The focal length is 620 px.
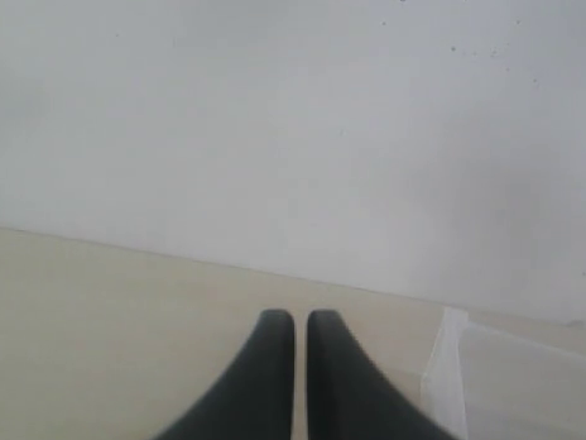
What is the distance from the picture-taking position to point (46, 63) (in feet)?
1.855

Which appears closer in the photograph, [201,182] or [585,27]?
[585,27]

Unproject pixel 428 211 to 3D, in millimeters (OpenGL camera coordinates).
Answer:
(121, 7, -551)

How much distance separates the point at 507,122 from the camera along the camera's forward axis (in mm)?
502

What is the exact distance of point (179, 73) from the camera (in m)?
0.542

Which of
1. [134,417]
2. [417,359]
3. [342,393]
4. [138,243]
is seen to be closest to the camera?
[342,393]

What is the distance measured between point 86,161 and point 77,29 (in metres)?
0.123

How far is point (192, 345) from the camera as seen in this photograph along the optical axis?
0.523m

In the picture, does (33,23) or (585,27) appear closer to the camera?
(585,27)

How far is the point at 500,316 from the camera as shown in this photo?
1.920 feet

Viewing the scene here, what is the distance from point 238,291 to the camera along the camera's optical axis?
0.613m

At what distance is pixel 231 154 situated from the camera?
56.6 centimetres

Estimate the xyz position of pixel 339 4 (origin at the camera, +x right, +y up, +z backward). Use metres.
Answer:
(0.036, 0.170, -0.489)

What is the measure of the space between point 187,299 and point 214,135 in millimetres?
155

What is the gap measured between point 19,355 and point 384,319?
310 mm

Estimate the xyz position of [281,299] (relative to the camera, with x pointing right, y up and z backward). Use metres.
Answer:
(-0.012, -0.077, -0.608)

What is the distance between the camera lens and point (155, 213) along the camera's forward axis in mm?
612

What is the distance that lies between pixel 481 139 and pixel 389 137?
7.6cm

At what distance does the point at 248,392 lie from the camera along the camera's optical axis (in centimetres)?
8.5

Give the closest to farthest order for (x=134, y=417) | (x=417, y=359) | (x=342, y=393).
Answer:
(x=342, y=393), (x=134, y=417), (x=417, y=359)

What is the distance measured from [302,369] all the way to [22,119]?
0.565 m

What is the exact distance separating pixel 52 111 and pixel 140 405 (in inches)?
11.50

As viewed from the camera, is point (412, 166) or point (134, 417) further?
point (412, 166)
